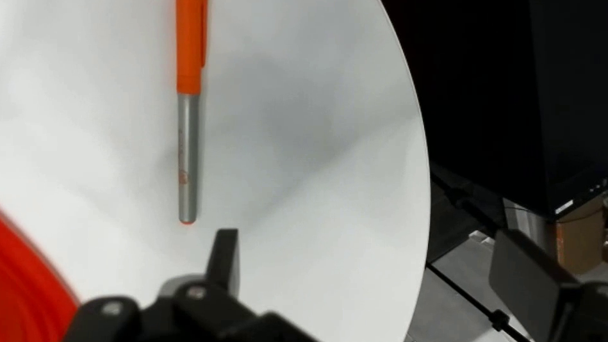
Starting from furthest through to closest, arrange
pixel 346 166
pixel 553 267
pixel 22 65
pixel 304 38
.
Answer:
pixel 346 166 → pixel 304 38 → pixel 22 65 → pixel 553 267

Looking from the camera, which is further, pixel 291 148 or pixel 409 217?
pixel 409 217

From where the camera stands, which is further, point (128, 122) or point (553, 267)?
point (128, 122)

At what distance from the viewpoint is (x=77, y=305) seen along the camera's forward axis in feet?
0.81

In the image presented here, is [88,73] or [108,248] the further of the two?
[108,248]

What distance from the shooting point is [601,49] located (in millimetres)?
806

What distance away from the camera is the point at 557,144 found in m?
0.84

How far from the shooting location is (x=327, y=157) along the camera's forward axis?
0.29 meters

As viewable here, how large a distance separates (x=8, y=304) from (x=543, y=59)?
0.79m

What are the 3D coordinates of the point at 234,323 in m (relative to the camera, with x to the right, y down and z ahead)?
(-0.015, 0.032, 0.096)

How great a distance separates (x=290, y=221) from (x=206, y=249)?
5.6 cm

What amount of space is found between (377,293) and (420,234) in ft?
0.17

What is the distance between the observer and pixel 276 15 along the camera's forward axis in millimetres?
252

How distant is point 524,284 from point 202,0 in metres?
0.18

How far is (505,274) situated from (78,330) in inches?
4.98

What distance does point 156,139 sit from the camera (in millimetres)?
246

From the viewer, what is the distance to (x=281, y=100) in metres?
0.27

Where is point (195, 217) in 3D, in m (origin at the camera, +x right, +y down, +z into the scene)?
(-0.062, 0.027, 0.265)

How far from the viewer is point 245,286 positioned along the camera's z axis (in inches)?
11.71

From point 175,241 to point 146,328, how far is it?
0.17 metres

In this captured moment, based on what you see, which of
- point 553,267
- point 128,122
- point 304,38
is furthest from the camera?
point 304,38

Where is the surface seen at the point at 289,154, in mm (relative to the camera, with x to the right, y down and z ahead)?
(-9, -10, 282)

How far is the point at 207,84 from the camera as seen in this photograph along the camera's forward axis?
249mm
